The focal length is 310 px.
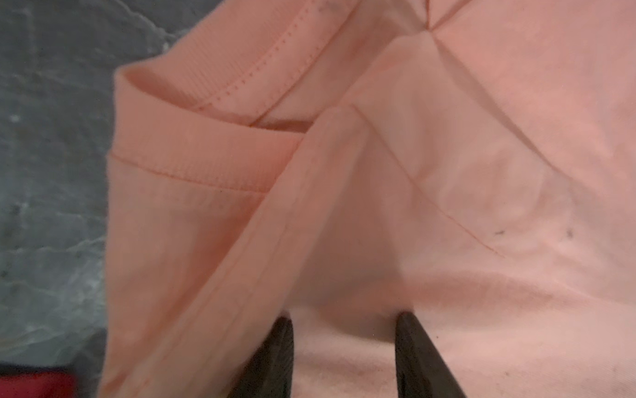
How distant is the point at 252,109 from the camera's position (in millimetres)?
81

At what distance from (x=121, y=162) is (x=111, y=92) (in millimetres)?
16

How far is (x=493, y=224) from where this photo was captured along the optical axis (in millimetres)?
92

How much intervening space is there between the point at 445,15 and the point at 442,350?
0.327 feet

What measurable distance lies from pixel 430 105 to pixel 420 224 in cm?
3.3

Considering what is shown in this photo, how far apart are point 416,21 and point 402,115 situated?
24 millimetres

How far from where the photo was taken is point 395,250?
3.77 inches

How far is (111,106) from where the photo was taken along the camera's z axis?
0.262 feet

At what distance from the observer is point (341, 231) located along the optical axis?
0.092 metres

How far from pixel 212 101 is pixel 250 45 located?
1.7cm

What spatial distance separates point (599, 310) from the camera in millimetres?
104

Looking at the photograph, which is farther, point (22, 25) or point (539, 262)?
point (539, 262)

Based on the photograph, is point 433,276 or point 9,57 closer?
point 9,57

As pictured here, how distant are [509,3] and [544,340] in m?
0.104

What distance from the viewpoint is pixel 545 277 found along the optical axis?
0.098m

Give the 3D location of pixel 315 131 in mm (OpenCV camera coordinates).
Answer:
(0, -17, 82)

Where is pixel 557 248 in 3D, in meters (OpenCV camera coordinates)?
(0.077, 0.014, 0.094)

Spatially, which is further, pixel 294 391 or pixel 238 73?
pixel 294 391

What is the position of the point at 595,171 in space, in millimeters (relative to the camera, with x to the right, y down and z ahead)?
(86, -8, 89)

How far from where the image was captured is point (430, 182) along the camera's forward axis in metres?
0.089

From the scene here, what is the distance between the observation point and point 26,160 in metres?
0.080
